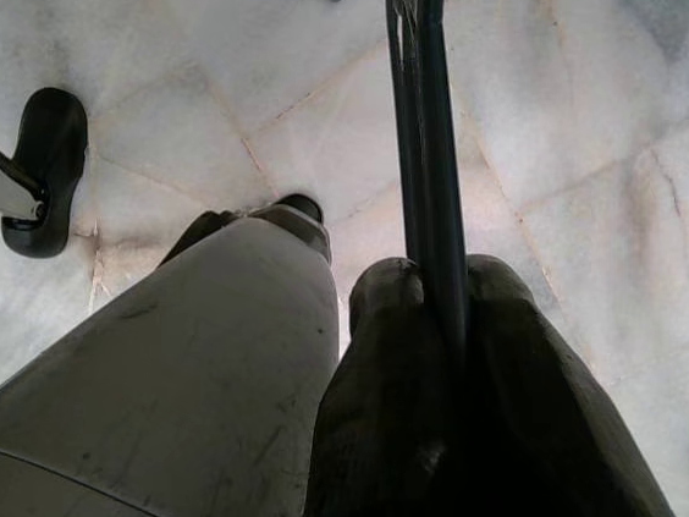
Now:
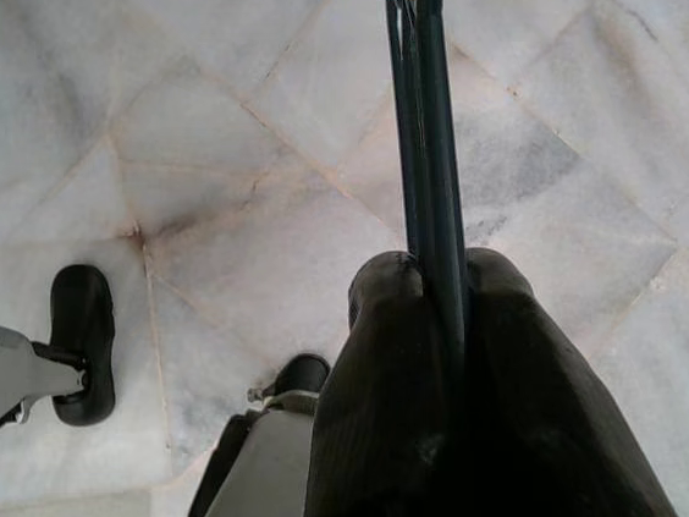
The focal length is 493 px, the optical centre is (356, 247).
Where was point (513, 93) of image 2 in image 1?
[519, 219]
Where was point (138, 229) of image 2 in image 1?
[97, 232]
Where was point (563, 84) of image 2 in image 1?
[571, 228]
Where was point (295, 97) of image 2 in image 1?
[298, 150]
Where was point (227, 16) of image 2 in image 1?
[256, 38]
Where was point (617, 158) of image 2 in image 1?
[592, 315]
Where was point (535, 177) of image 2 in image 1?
hidden
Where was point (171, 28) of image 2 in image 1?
[192, 31]
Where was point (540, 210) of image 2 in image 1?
hidden
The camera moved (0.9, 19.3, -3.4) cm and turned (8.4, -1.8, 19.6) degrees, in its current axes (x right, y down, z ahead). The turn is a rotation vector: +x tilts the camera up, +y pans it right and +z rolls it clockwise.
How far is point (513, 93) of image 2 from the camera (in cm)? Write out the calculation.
In image 1: (519, 219)
Lens distortion: small
Corrected for the turn = (519, 219) rotated by (-8.4, 1.8, -19.6) degrees = (528, 234)
Shift in y = 234 - 93 = 141 px
Pixels from centre = 234 - 247 = -13 px
Depth = (focal length * move down - pixels from centre * move ahead) / shift = (493 * 19.3 - (-13) * (-3.4)) / 141 = (9514.9 - 44.2) / 141 = 9470.7 / 141 = 67.2 cm
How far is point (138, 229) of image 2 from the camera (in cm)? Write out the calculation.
In image 1: (97, 232)
Lens distortion: small
Corrected for the turn = (97, 232) rotated by (-8.4, 1.8, -19.6) degrees = (134, 389)
Shift in y = 389 - 229 = 160 px
Pixels from centre = 389 - 247 = 142 px
Depth = (focal length * move down - pixels from centre * move ahead) / shift = (493 * 19.3 - 142 * (-3.4)) / 160 = (9514.9 - (-482.8)) / 160 = 9997.7 / 160 = 62.5 cm
